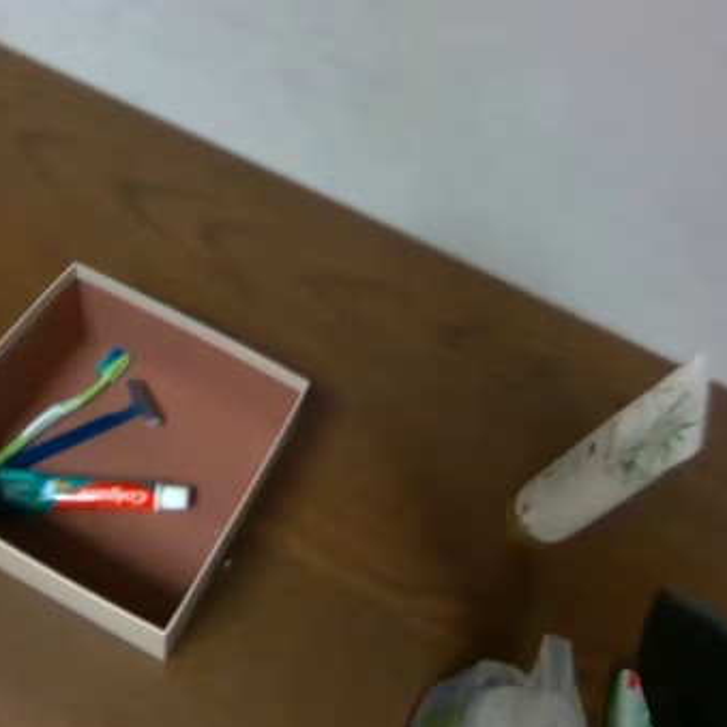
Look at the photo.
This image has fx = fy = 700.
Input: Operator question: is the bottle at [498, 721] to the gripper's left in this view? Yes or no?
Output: No
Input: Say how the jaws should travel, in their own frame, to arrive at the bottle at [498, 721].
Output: 10.3 centimeters to the right, 23.1 centimeters down, 17.7 centimeters forward
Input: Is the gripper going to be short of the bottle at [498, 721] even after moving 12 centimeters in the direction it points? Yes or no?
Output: Yes
